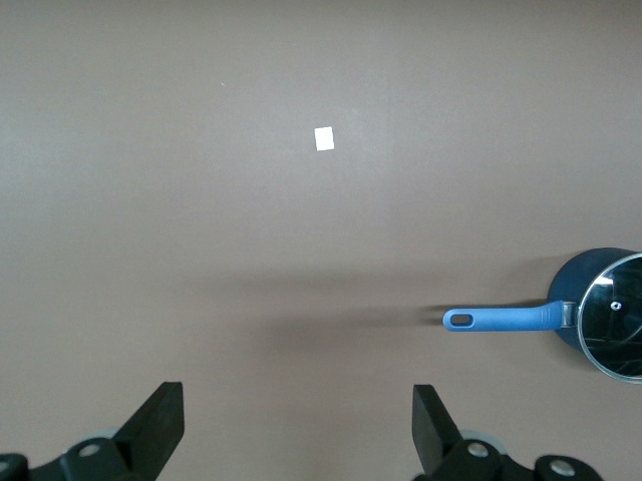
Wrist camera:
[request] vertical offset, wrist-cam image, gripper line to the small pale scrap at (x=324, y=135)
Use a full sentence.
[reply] Seen from the wrist camera, the small pale scrap at (x=324, y=135) sits off the gripper axis vertically, at 18cm up.
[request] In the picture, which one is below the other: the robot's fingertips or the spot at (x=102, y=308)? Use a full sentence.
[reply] In the picture, the robot's fingertips are below the spot at (x=102, y=308).
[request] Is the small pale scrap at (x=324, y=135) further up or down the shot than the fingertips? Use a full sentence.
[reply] In the shot, the small pale scrap at (x=324, y=135) appears further up.
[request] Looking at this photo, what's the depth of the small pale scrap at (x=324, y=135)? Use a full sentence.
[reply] Measured from the camera, the small pale scrap at (x=324, y=135) is 54cm away.
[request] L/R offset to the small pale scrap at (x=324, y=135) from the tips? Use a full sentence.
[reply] I need to move sideways to line up with the small pale scrap at (x=324, y=135), and the move is 1cm to the right.
